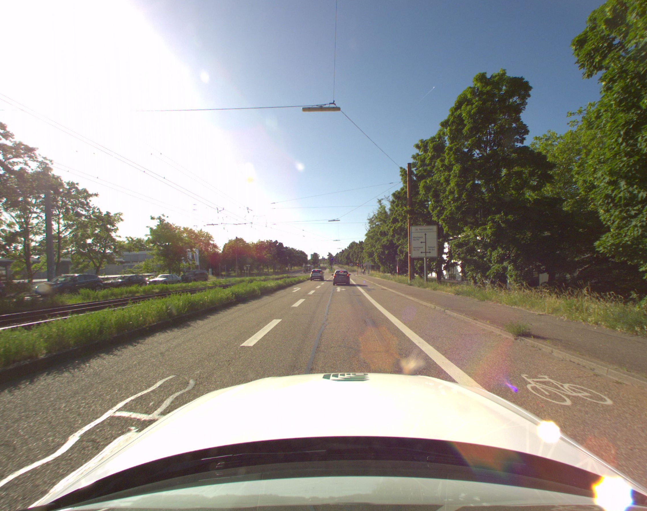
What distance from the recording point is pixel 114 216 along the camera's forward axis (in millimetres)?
38950

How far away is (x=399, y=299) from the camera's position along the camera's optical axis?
13.5 m

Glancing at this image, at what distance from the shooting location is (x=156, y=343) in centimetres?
590

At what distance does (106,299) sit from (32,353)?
12.9 meters

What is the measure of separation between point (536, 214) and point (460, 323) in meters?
11.0

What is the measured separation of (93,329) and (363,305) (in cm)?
851

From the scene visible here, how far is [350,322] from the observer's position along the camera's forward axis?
7.60m

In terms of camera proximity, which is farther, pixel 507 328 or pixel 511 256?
pixel 511 256

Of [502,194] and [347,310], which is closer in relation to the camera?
[347,310]

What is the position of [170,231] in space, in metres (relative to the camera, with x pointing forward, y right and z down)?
(45.30, -23.58, -3.66)

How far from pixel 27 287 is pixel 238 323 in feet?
96.8

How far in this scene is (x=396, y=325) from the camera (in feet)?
23.6

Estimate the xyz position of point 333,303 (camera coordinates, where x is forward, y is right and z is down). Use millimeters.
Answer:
(11919, 475, 2078)

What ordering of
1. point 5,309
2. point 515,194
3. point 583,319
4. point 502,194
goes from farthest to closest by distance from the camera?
1. point 515,194
2. point 502,194
3. point 5,309
4. point 583,319

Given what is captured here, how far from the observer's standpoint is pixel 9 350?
178 inches

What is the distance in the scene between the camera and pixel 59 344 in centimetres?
523

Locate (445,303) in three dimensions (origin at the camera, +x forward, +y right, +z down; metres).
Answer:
(11.11, 5.07, 1.95)

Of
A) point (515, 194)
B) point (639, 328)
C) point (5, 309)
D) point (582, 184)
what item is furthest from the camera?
point (515, 194)

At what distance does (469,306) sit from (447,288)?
5375 mm

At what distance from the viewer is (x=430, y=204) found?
1906 centimetres

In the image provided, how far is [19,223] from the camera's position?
30384 millimetres

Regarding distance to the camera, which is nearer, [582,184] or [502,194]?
[582,184]

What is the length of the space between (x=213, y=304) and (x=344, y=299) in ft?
19.8
